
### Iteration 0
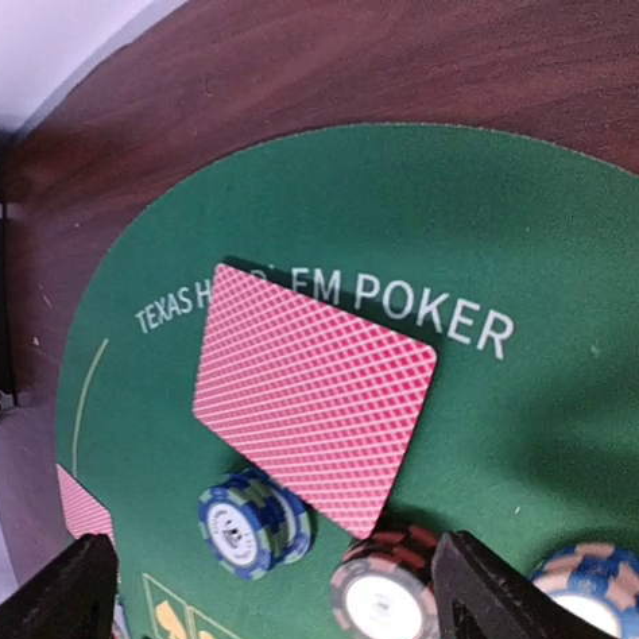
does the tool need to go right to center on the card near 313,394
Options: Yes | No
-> Yes

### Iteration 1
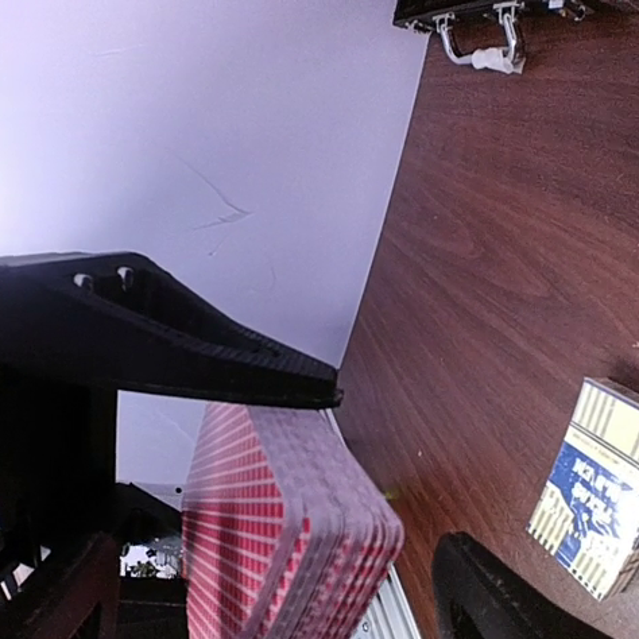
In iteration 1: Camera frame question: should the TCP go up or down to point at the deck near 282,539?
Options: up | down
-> up
